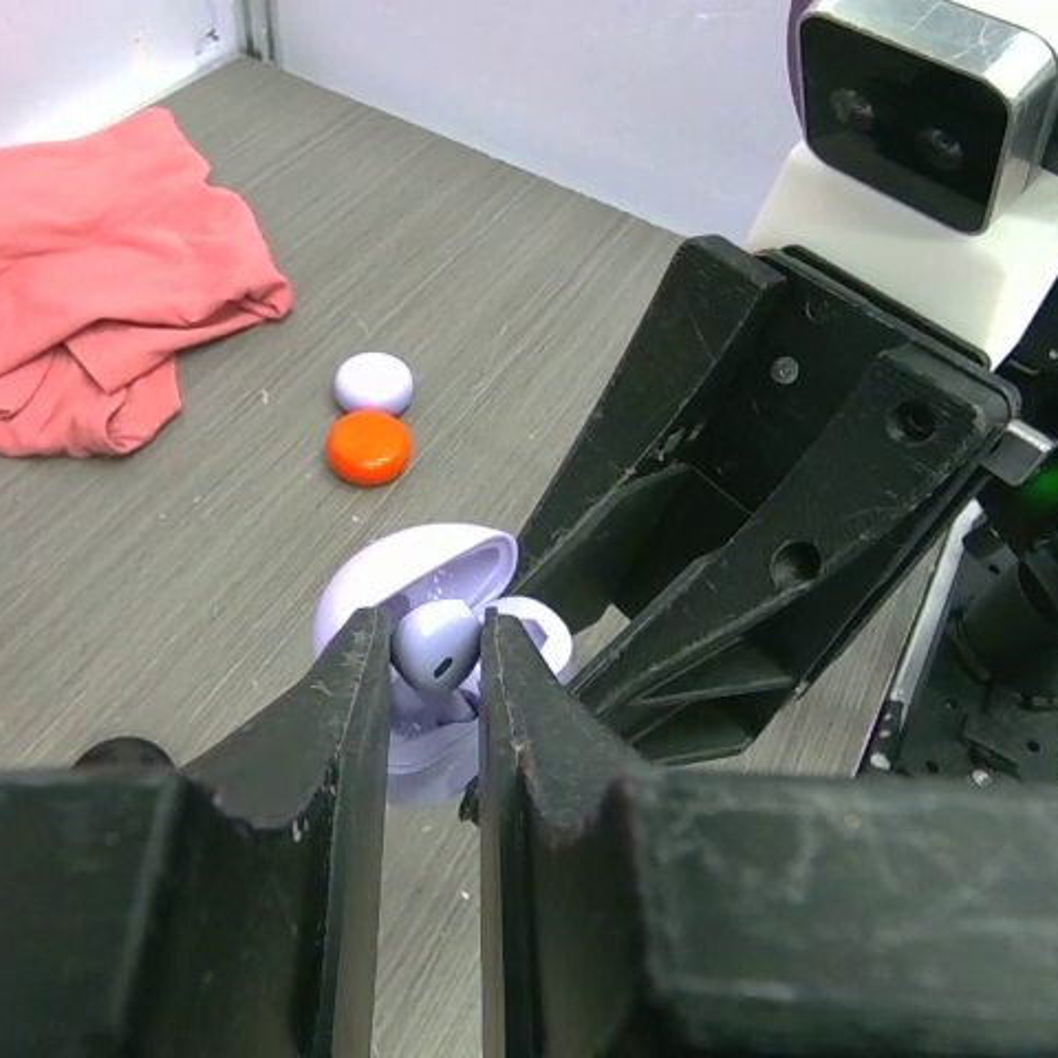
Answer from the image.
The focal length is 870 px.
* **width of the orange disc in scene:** 0.05 m
